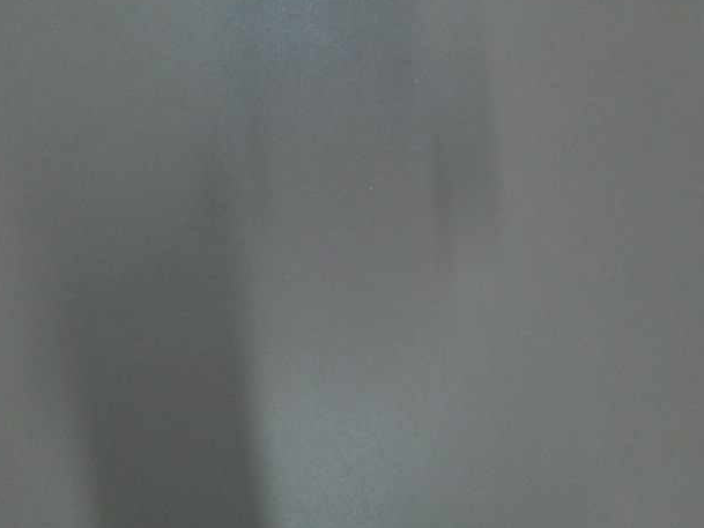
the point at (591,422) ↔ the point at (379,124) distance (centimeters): 21.2
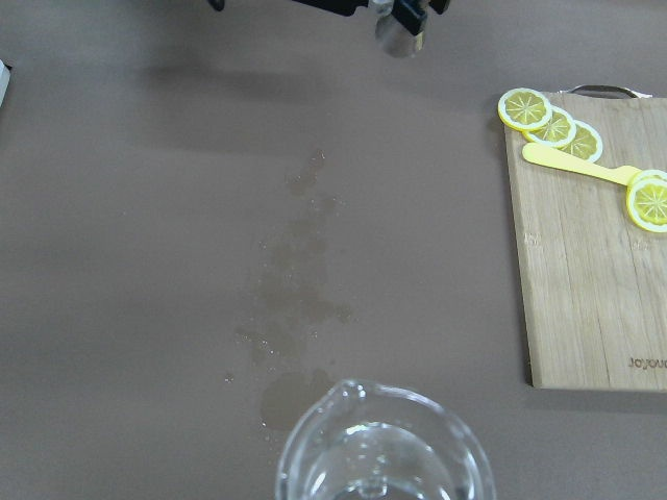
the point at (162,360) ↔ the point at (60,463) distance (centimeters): 11.5
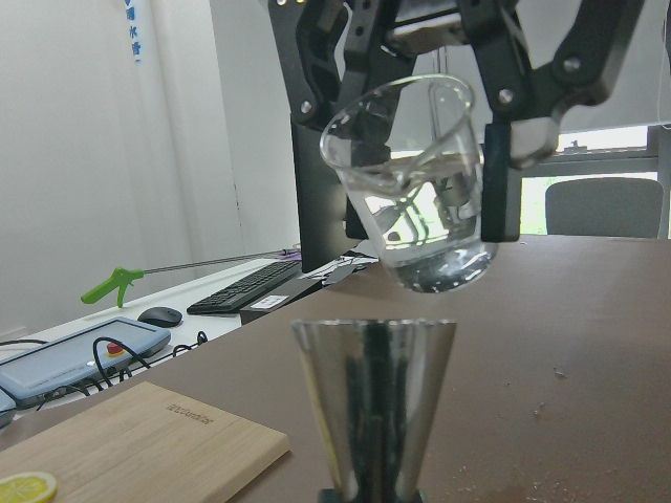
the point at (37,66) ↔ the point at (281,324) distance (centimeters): 225.1
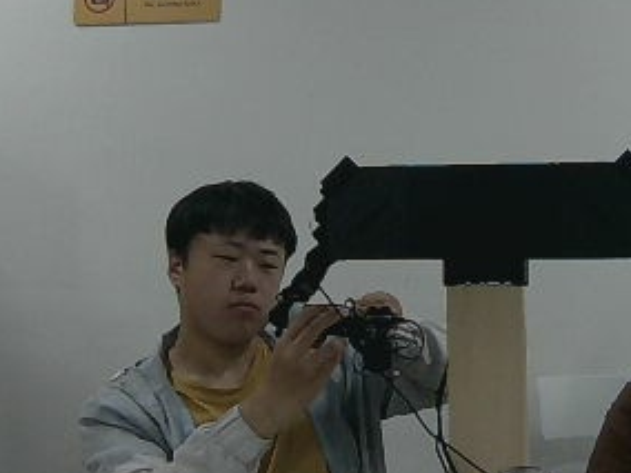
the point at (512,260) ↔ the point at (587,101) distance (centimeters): 138.9
